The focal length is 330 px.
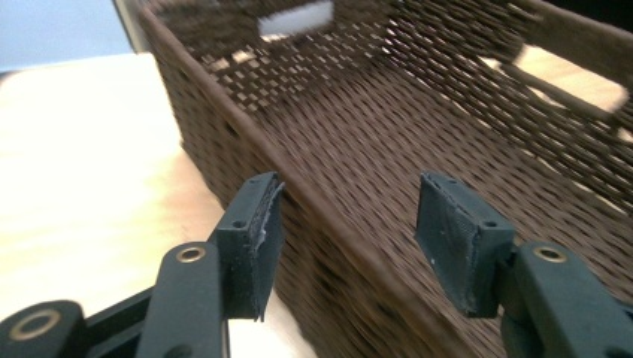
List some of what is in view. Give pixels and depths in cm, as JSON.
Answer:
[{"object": "basket", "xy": [418, 127], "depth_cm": 30.9}]

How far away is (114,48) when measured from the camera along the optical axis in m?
1.30

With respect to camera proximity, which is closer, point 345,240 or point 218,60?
point 345,240

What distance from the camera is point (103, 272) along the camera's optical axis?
8.40 inches

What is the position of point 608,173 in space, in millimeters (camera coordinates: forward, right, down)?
(256, 232, -4)

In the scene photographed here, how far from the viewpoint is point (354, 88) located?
1.123 ft

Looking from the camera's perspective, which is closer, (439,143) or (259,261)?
(259,261)

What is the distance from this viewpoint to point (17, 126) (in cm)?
29.7

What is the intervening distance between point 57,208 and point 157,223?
0.08 meters

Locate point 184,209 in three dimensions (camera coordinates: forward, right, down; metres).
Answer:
(0.249, -0.102, 0.023)

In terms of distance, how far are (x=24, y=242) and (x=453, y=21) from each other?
1.304 feet

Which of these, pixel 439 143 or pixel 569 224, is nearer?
pixel 569 224

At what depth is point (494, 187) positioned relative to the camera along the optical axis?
267mm

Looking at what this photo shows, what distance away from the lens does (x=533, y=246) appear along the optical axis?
0.223 feet

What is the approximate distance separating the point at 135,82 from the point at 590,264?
444 mm

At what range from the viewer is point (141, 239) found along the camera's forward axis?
0.23 metres

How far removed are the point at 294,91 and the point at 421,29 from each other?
0.488 feet

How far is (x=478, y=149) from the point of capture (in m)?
0.29
